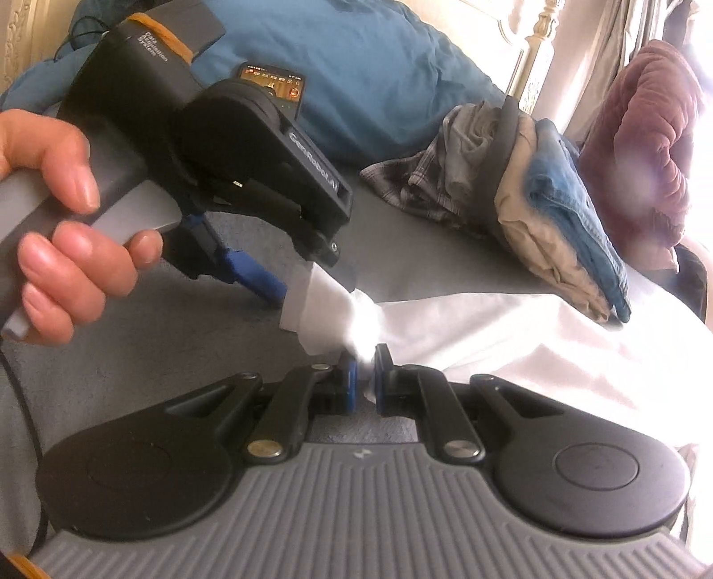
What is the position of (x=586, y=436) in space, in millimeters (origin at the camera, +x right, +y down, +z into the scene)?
(48, 33, 54)

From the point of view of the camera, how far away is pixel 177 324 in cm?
20.1

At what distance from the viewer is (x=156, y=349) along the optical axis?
181mm

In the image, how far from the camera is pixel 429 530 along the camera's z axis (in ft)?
0.127

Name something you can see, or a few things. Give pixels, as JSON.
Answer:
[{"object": "white garment", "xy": [512, 338]}, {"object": "lit phone", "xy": [272, 84]}, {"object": "maroon cushion", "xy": [650, 142]}]

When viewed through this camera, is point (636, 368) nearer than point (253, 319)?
No

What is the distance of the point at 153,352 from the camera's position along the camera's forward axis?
178 millimetres

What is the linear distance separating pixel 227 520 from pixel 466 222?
1.327 feet

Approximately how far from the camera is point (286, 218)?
17.2 centimetres

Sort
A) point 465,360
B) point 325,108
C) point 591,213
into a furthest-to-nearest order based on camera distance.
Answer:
point 325,108 > point 591,213 > point 465,360

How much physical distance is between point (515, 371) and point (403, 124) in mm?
362

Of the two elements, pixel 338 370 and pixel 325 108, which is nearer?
pixel 338 370

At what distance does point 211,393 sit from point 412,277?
0.259 metres

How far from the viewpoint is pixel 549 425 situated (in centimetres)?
6.1

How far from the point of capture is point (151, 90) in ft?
0.350

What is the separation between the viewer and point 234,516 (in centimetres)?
3.9

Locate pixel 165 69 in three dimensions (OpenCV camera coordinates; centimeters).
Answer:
(-8.9, -9.6, 10.7)

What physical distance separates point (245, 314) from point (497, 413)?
196 millimetres
